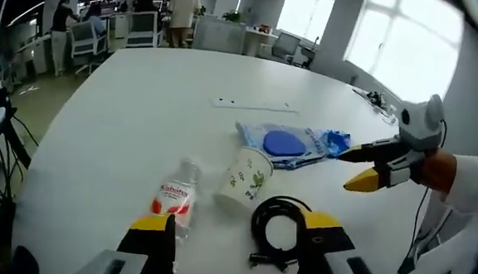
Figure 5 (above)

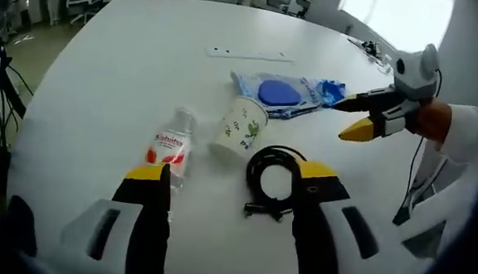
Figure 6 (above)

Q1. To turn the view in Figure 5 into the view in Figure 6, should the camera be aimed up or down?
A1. down

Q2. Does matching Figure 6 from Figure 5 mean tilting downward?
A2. yes

